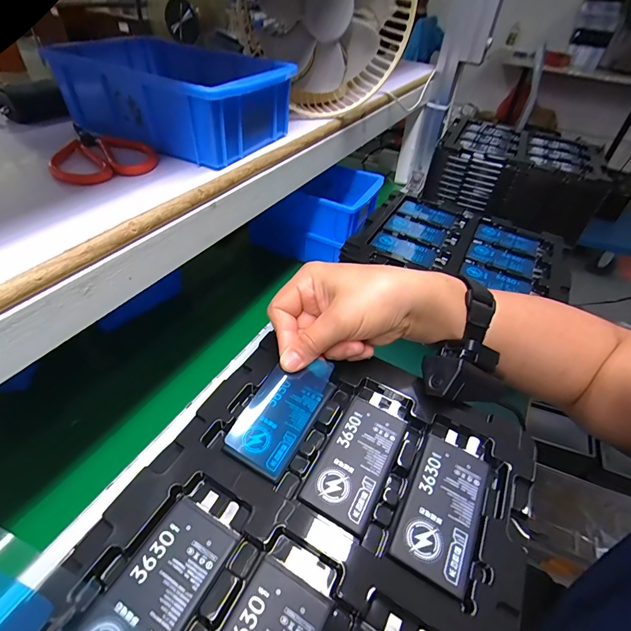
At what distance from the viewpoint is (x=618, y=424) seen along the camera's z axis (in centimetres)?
28.2

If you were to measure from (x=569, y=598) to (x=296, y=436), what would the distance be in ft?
0.701

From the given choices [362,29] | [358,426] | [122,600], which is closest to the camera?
[122,600]

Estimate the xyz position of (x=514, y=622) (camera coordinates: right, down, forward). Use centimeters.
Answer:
(10.2, 15.6, 18.5)

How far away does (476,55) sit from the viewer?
659 millimetres

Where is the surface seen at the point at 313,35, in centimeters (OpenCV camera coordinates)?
(-0.2, -30.1, 38.9)

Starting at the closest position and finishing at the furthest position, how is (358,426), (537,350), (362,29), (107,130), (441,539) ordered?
(441,539)
(358,426)
(537,350)
(107,130)
(362,29)

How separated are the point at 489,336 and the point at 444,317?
0.044m

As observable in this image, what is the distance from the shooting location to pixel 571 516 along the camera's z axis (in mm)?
728

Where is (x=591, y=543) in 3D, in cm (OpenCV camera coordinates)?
(54.5, 45.0, 71.7)

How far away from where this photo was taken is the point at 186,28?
1129 mm

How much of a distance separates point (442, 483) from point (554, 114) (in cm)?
273.7

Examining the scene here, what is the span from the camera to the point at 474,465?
245 mm

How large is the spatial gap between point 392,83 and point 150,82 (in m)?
0.789

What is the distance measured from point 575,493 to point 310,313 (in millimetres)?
751

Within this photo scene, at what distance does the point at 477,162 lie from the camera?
0.624 meters

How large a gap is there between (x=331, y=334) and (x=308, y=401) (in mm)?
57

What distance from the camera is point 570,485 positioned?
706 mm

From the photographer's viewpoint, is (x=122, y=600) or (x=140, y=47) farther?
(x=140, y=47)

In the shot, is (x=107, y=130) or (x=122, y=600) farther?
(x=107, y=130)

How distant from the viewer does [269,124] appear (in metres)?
0.352

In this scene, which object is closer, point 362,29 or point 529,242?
point 362,29

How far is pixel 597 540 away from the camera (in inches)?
27.95
